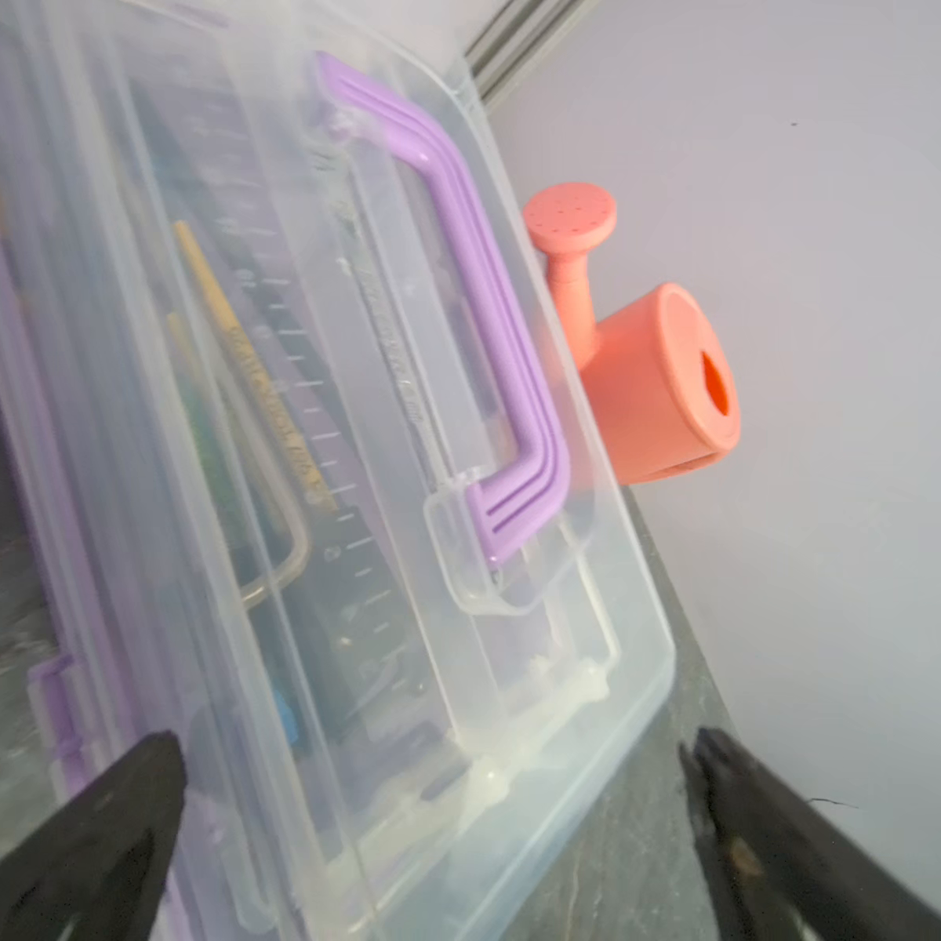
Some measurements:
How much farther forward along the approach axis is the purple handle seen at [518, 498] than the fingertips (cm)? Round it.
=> Looks like 6 cm.
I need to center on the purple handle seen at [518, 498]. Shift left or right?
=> It's right for the purple handle seen at [518, 498].
